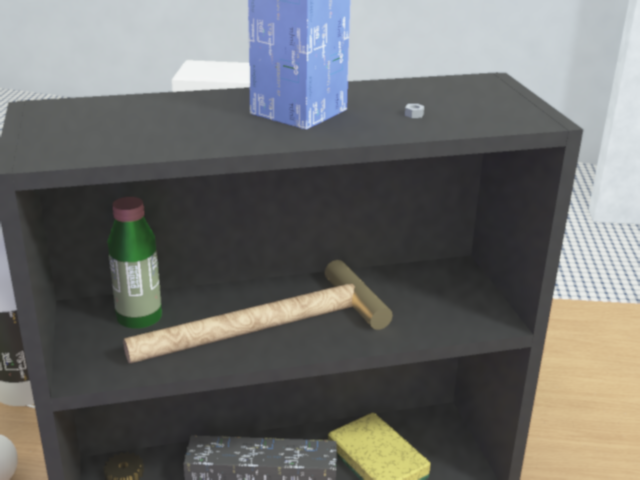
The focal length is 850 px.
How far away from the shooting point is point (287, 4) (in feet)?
2.426

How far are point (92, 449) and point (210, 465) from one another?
16.6 cm

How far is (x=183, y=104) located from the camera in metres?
0.836

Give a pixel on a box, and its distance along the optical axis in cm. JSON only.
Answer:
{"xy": [259, 459], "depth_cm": 100.6}

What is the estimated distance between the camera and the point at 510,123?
2.648ft

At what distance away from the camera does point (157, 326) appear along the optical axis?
2.976 ft

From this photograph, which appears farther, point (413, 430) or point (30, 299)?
point (413, 430)

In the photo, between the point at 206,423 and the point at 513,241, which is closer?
the point at 513,241

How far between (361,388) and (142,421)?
28.3cm

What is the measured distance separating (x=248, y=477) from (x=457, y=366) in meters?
0.319

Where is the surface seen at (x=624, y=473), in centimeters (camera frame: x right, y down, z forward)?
(38.6, 29.6, 107.5)

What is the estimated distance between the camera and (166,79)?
13.954 ft

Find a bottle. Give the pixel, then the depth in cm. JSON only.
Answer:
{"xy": [134, 266], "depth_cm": 86.6}

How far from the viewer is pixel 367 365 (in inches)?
34.35

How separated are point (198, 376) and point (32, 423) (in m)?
0.416

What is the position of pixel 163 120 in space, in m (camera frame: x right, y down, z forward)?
(-0.147, -0.112, 0.797)

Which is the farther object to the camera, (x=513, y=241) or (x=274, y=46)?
(x=513, y=241)

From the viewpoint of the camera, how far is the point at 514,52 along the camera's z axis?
3.697 metres

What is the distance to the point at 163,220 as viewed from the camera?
3.055 feet
